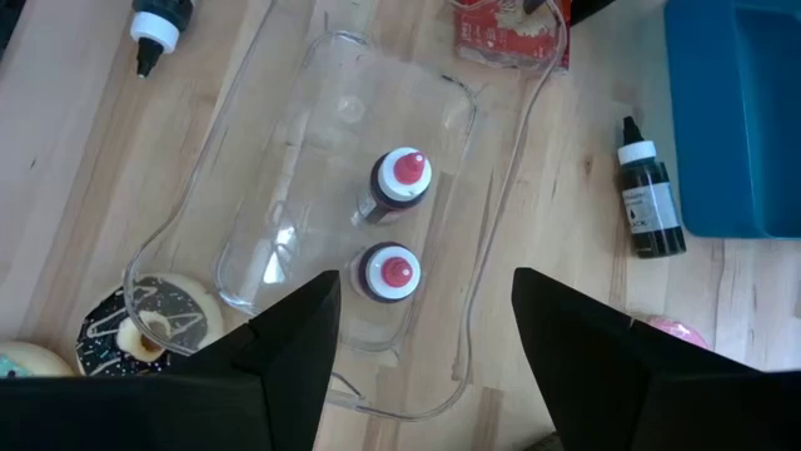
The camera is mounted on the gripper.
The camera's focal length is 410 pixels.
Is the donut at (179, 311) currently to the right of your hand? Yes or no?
No

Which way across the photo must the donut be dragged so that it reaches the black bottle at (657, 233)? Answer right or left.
Right

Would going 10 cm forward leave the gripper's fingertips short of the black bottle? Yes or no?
Yes

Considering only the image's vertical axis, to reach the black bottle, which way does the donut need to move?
Up

